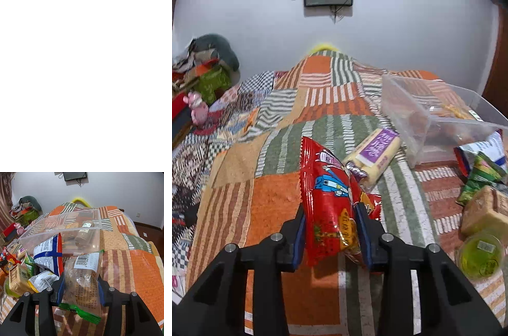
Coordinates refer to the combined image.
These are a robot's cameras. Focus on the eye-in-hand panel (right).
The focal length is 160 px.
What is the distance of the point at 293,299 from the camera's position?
109 millimetres

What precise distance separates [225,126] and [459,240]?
0.797m

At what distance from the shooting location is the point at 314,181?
0.100 metres

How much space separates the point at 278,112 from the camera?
399 mm

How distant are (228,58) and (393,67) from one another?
5.254 ft

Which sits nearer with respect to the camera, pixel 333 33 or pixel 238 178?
pixel 238 178

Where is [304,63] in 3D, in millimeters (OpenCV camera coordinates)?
(-150, -452, 566)

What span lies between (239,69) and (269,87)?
874 mm

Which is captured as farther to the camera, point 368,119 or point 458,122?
point 368,119

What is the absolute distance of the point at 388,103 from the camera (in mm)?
245

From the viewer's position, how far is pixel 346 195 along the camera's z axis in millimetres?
106

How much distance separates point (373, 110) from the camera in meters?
0.312

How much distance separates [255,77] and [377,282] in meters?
1.039

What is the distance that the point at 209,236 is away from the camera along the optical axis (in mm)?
158

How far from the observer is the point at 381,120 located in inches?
10.53

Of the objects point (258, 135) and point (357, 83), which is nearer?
point (258, 135)

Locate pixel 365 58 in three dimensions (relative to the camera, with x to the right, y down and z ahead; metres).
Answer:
(0.248, -1.030, 1.225)
